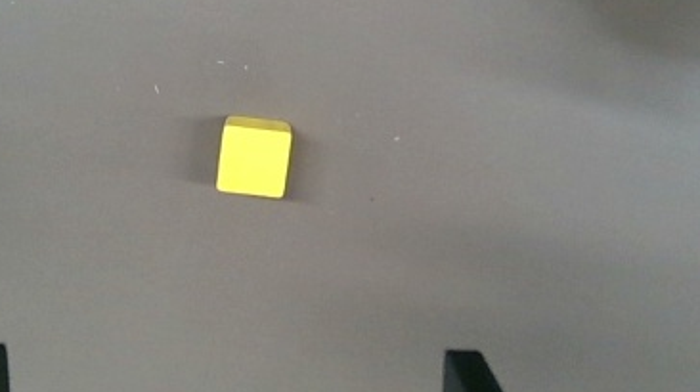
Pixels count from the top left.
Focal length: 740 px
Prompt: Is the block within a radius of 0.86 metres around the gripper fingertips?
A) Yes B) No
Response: A

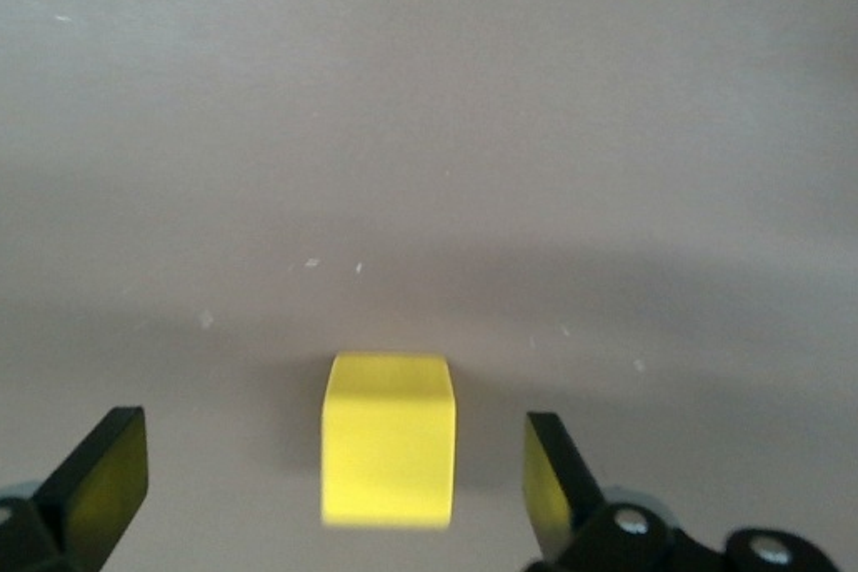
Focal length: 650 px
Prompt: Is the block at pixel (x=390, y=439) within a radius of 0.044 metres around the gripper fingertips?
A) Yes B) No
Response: B

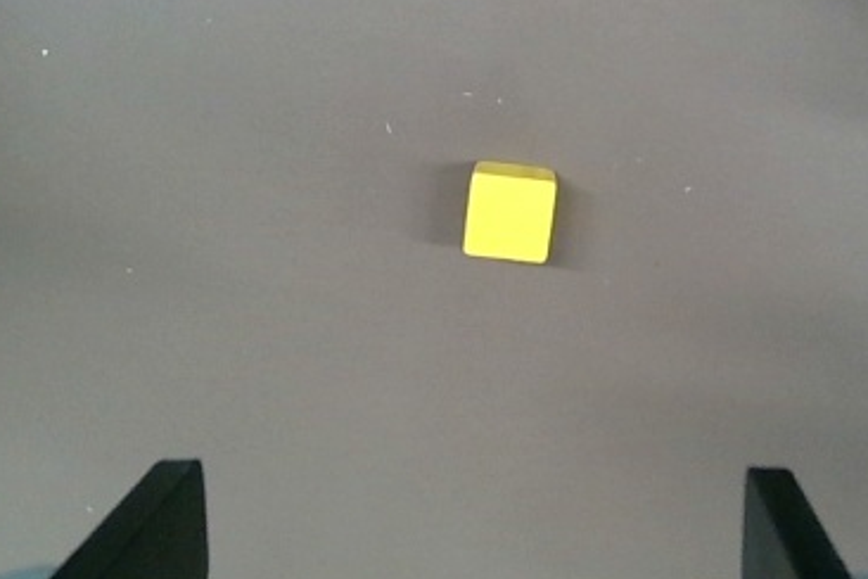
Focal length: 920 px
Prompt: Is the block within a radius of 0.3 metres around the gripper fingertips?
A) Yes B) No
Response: B

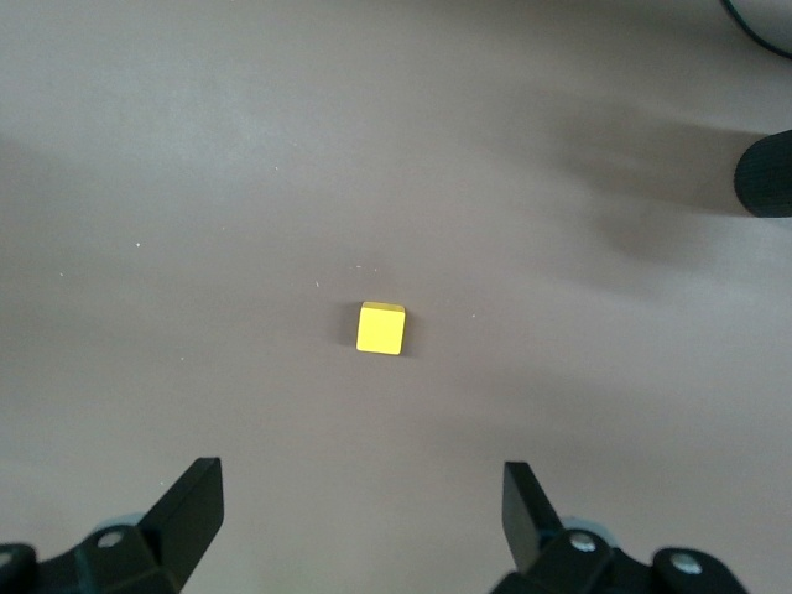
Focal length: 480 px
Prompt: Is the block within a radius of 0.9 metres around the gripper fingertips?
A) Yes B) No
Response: A

